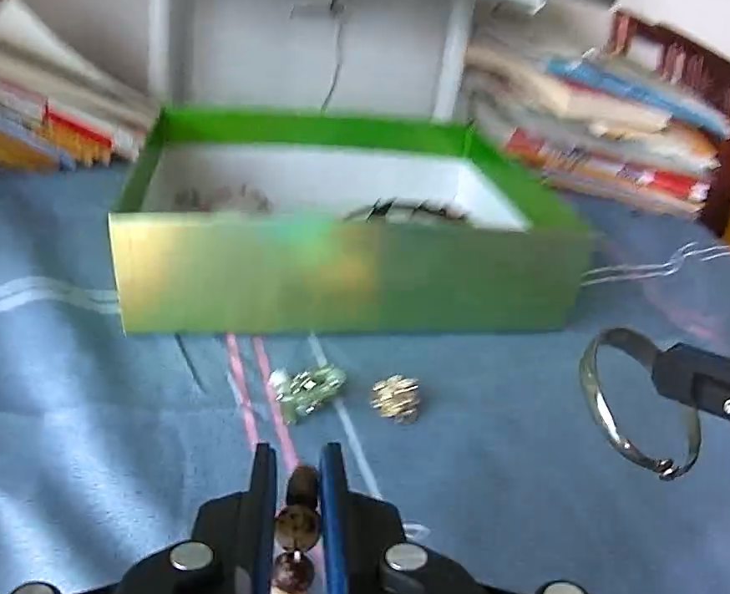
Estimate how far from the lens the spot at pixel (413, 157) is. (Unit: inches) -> 17.8 inches
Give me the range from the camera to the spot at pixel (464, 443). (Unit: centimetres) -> 24.1 centimetres
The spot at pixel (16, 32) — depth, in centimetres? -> 31.8 centimetres
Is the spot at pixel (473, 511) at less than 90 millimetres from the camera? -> no
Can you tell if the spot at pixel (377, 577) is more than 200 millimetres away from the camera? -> no
